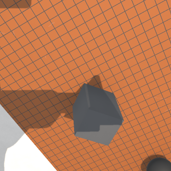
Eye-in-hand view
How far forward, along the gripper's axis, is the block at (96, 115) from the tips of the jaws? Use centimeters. 10.2 centimeters
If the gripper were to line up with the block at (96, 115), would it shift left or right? Right
